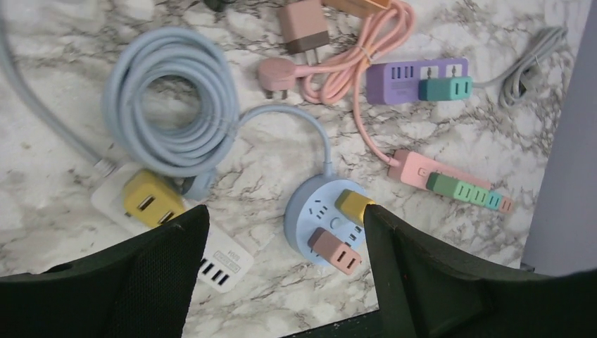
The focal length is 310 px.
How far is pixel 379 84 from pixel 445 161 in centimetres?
21.0

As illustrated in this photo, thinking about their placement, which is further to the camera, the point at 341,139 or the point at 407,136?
the point at 407,136

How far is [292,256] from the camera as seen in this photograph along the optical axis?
379 millimetres

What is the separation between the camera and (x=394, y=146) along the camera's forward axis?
425 millimetres

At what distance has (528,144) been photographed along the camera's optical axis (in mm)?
613

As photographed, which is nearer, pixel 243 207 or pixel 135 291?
pixel 135 291

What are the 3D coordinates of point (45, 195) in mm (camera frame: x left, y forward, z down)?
(206, 243, 18)

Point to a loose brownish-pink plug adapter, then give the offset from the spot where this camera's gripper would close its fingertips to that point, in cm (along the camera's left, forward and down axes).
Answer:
[304, 28], offset (-1.0, 14.4, -15.7)

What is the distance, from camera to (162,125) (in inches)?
10.76

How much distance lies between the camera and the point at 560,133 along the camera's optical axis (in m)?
0.69

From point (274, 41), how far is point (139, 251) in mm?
271

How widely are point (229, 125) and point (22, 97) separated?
5.83 inches

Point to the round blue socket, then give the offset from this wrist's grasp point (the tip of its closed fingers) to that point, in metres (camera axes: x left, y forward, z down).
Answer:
(320, 211), offset (-0.029, 0.199, 0.026)

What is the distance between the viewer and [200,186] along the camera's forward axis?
10.55 inches

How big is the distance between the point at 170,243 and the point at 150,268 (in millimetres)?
15

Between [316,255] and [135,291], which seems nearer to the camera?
[135,291]

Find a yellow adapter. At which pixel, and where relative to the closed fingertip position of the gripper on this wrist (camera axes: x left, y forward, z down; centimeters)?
[148,201], offset (9.9, 6.2, 0.1)

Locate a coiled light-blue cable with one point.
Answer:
(172,102)

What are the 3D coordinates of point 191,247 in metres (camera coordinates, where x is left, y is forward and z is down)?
(0.045, 0.124, 0.031)

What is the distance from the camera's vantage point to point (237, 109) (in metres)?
0.28

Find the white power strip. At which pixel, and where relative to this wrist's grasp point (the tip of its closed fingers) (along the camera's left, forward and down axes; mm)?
(220, 257), offset (72, 148, 64)

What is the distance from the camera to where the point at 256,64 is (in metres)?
0.30
